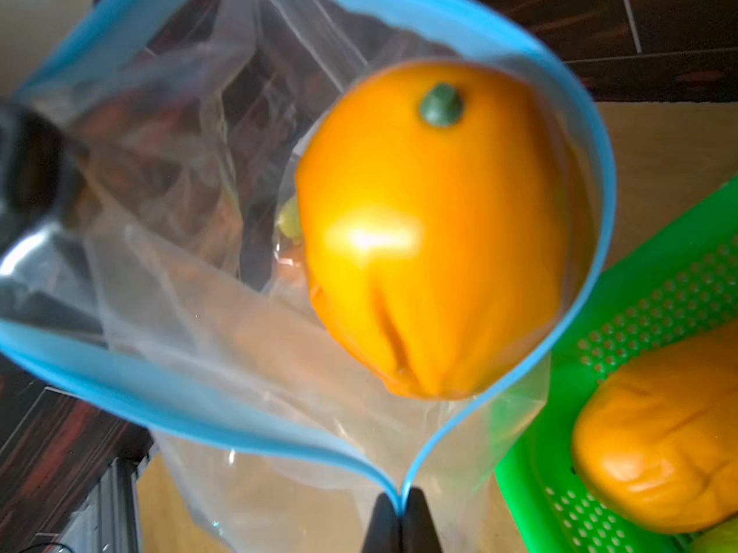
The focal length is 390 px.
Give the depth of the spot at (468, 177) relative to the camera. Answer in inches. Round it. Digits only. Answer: 3
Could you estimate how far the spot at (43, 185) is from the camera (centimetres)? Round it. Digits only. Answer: 6
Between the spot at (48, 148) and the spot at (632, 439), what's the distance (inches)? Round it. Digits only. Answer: 9
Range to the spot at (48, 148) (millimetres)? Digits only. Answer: 64
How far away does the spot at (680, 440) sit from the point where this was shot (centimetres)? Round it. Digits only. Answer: 17
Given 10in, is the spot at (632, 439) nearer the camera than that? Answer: yes
